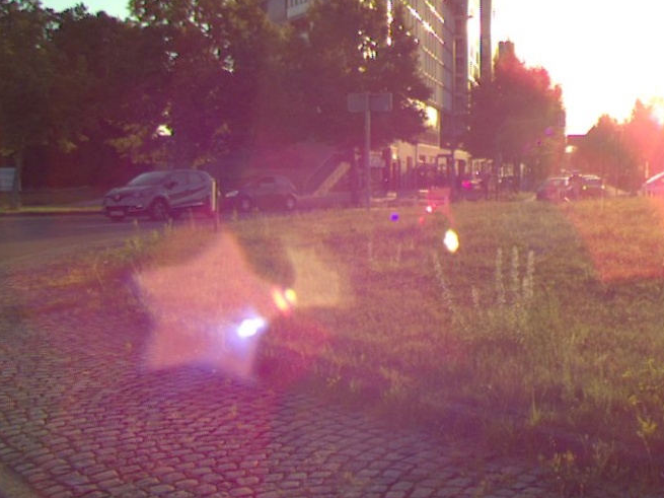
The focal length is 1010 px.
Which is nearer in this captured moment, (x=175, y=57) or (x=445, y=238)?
(x=445, y=238)

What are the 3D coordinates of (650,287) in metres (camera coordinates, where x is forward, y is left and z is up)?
(9.30, -3.00, -0.37)

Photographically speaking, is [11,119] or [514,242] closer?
[514,242]

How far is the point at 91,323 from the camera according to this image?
9552mm

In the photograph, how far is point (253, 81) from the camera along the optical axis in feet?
153

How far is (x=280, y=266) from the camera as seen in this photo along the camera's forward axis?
12566mm

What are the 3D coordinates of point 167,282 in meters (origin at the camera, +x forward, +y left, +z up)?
(11.38, 1.71, -0.32)

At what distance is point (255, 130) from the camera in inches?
1937

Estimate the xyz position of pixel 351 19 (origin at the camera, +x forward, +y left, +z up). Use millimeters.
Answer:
(52465, -1061, 11620)

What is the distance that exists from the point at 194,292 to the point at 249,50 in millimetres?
42558

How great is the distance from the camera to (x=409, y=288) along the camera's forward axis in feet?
33.1

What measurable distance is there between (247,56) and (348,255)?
113 feet

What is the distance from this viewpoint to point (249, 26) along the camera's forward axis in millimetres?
50918

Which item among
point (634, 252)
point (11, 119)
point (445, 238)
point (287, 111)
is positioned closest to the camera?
point (634, 252)

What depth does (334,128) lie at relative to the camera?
55.1 m

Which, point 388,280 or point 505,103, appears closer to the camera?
point 388,280

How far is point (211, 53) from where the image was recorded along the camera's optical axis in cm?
5360

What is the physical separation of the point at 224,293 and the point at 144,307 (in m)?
0.83

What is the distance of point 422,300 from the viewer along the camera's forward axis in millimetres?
9295

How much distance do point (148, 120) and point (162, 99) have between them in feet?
4.48

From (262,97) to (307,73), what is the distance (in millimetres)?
5758

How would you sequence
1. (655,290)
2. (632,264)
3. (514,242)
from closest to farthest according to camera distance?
(655,290), (632,264), (514,242)

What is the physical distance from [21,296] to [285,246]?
4.80 meters
